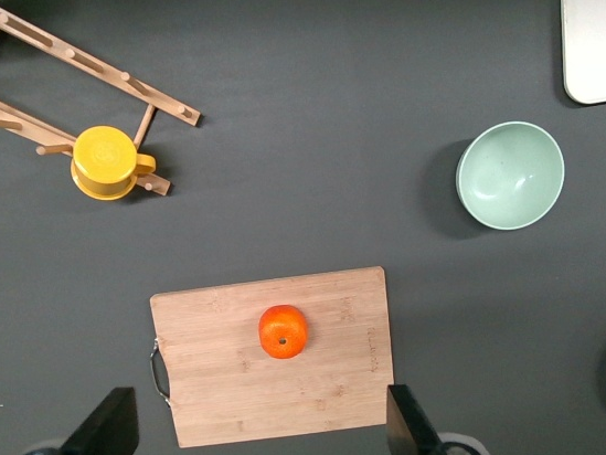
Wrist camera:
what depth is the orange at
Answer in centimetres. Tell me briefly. 55.2 cm or so.
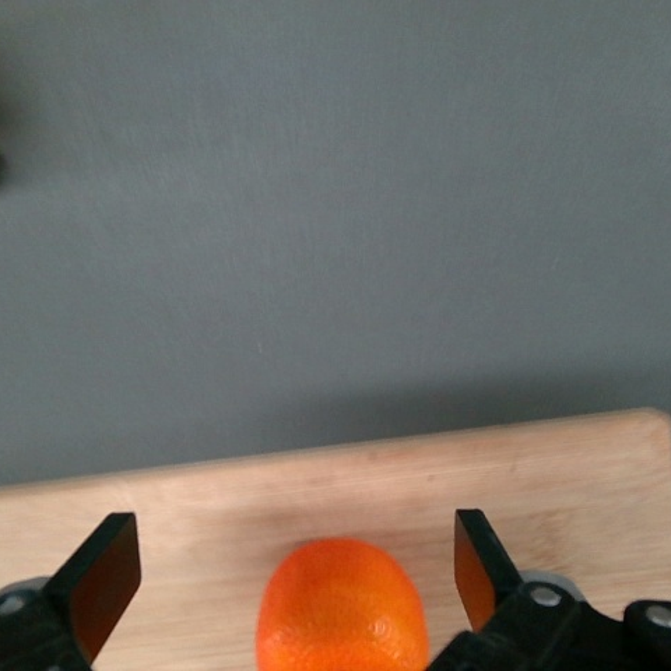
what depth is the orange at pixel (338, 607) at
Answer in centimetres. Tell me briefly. 19.2 cm or so.
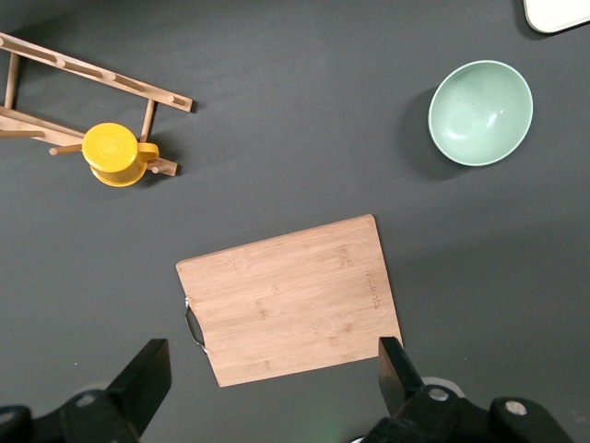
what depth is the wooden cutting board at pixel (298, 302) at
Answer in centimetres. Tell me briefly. 58.8 cm or so.
